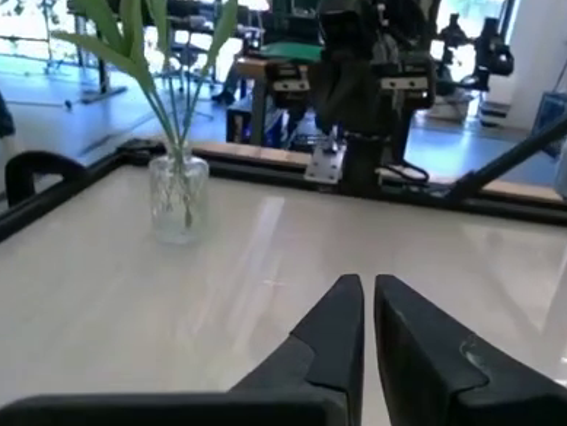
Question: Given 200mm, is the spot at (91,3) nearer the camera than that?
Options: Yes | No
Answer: No

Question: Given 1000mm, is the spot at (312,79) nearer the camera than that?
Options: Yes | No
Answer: Yes

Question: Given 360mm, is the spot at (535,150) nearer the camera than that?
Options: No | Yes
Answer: No

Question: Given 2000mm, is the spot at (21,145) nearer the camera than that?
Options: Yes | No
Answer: No

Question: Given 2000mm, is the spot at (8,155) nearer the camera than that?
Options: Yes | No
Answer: No

